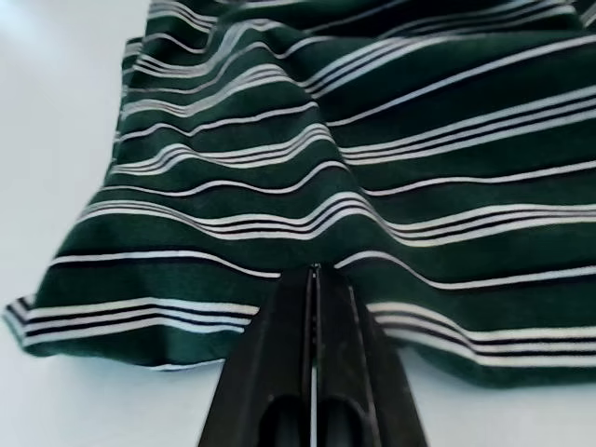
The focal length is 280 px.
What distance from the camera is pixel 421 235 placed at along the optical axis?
0.111 m

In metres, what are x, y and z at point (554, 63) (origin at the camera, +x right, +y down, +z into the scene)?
(0.100, -0.072, 0.111)

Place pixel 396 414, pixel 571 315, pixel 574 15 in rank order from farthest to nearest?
pixel 574 15, pixel 571 315, pixel 396 414

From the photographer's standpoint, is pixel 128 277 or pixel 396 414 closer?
pixel 396 414

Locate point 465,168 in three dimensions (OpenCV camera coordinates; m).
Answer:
(0.066, -0.031, 0.116)

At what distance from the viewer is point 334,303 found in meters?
0.072

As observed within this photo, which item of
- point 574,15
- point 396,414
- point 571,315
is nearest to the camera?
point 396,414

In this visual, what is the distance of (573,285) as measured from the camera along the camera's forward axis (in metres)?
0.096

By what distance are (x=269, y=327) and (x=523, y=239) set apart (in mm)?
99

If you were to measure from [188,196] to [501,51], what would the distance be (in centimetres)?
14.4

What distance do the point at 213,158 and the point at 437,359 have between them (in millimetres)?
127

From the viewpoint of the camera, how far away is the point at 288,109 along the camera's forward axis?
0.444 feet

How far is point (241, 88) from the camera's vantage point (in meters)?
0.149

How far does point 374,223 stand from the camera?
106 mm

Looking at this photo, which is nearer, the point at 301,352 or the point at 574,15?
the point at 301,352

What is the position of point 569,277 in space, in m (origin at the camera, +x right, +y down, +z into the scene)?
(0.092, 0.012, 0.097)

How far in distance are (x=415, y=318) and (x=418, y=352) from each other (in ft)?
0.040

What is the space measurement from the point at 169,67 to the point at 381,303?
0.197 metres

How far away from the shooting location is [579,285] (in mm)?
96

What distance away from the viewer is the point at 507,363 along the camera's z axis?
0.092 m

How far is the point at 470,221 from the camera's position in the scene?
0.108 m

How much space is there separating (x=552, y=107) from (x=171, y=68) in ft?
0.678
